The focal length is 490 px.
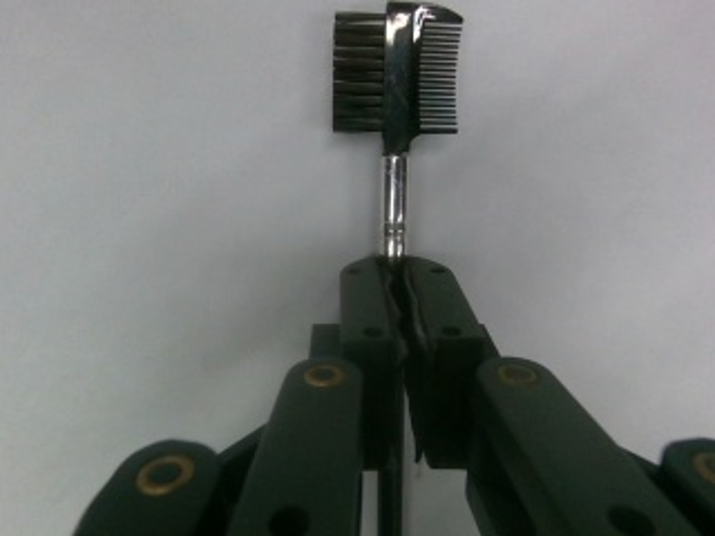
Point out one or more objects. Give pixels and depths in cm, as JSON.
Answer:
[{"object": "black brow comb-and-brush", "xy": [398, 74], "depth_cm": 8.2}]

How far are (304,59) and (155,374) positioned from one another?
76mm

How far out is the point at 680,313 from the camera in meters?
0.118

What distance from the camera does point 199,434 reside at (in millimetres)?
110

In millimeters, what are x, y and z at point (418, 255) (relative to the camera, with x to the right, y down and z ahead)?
(13, -3, 106)

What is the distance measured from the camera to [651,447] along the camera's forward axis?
123 mm

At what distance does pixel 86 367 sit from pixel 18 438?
2.3cm

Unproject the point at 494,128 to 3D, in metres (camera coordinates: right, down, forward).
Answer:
(0.030, -0.030, 0.106)

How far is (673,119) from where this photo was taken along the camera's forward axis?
4.33 inches

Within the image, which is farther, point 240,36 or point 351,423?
point 240,36

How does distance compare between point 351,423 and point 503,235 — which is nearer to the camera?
point 351,423

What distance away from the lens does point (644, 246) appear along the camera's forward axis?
11.4cm

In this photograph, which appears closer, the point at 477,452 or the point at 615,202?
the point at 477,452

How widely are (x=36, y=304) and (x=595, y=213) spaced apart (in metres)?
0.125

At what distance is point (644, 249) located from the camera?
0.114 meters

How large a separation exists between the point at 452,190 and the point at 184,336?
67 mm

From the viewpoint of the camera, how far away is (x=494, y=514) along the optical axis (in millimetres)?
68

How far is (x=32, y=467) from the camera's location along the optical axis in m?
0.108
